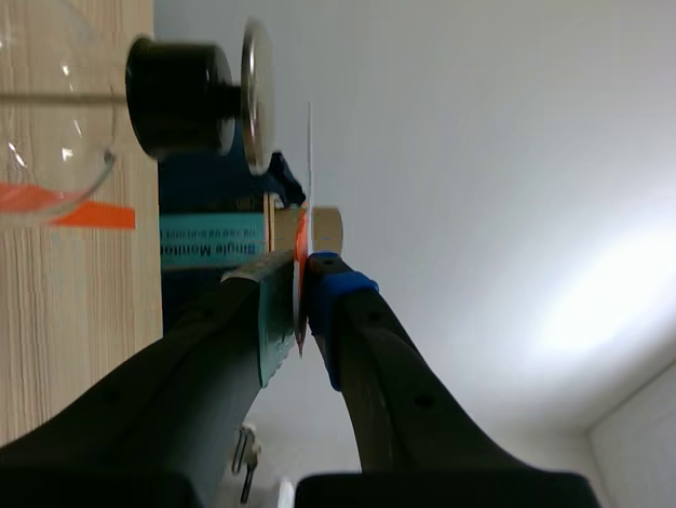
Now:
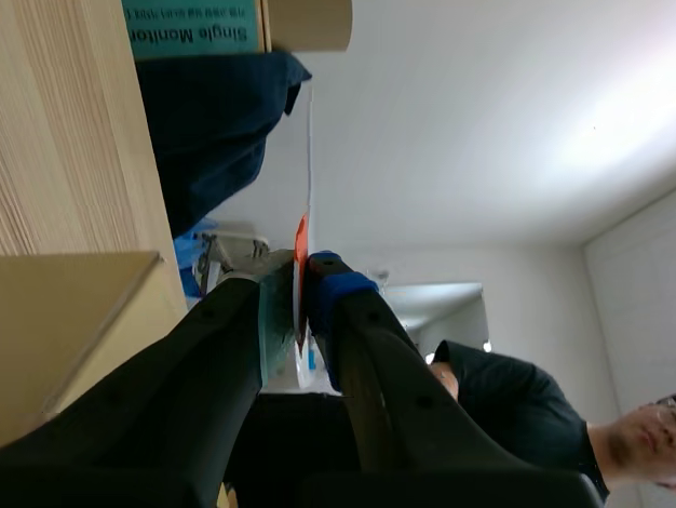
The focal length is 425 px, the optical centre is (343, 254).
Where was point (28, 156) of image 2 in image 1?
[65, 360]
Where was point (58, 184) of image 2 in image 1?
[82, 384]
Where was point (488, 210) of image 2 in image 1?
[482, 394]
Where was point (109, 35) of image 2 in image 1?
[146, 255]
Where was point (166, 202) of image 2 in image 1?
hidden
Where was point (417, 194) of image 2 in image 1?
hidden
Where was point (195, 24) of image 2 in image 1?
[214, 241]
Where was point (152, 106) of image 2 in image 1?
[168, 307]
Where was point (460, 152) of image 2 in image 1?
[448, 338]
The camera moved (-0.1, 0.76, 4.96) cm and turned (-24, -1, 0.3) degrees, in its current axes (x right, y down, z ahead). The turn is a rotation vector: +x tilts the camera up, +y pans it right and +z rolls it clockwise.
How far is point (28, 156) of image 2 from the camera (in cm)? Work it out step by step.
Match in image 1: (65, 360)
Lens distortion: small
Corrected for the turn = (65, 360) rotated by (24, 1, -0.3) degrees = (80, 180)
Shift in x = 80 - 28 = 52 px
Pixels from centre = 80 - 343 = -263 px
Depth = (focal length * move right - pixels from centre * move ahead) / shift = (425 * (-0.1) - (-263) * 4.96) / 52 = (-42.5 - (-1304.48)) / 52 = 1261.98 / 52 = 24.3 cm
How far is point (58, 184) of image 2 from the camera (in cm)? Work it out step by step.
Match in image 1: (82, 384)
Lens distortion: small
Corrected for the turn = (82, 384) rotated by (24, 1, -0.3) degrees = (102, 203)
Shift in x = 102 - 58 = 44 px
Pixels from centre = 102 - 343 = -241 px
Depth = (focal length * move right - pixels from centre * move ahead) / shift = (425 * (-0.1) - (-241) * 4.96) / 44 = (-42.5 - (-1195.36)) / 44 = 1152.86 / 44 = 26.2 cm
